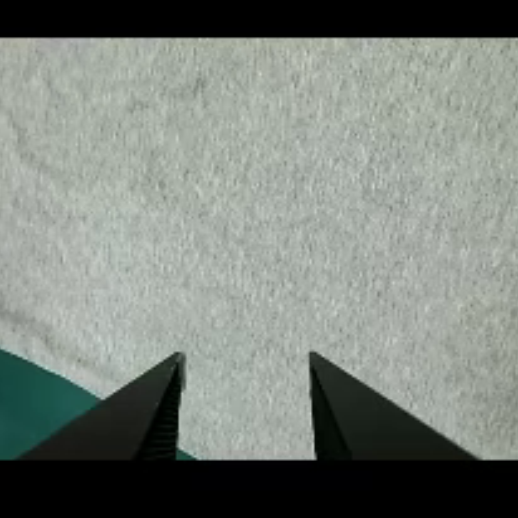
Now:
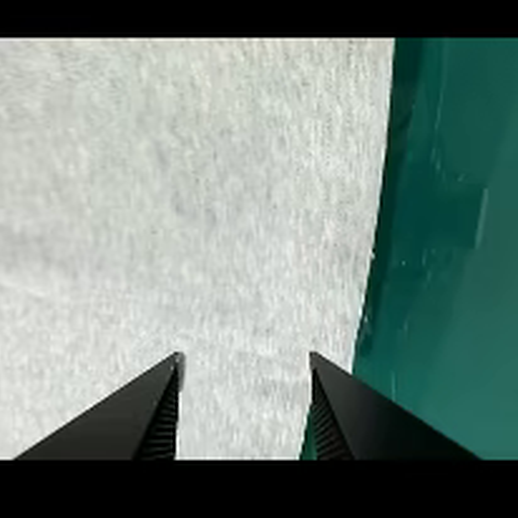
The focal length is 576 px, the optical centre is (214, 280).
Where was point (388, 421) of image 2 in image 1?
on the gripper
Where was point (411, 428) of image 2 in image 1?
on the gripper
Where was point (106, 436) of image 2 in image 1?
on the gripper
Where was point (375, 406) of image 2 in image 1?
on the gripper
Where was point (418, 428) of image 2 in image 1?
on the gripper
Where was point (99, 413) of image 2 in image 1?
on the gripper
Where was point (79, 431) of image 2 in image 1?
on the gripper
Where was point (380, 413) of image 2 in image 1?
on the gripper
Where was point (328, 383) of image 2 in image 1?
on the gripper
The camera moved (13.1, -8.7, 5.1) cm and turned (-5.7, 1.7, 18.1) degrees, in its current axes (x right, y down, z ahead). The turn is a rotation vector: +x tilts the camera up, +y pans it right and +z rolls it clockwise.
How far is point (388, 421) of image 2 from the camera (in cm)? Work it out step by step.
Same point in image 1: it moves with the camera, so can't triangulate
Depth ≈ 11.8 cm
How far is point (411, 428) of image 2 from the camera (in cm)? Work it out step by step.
Same point in image 1: it moves with the camera, so can't triangulate
Depth ≈ 11.5 cm
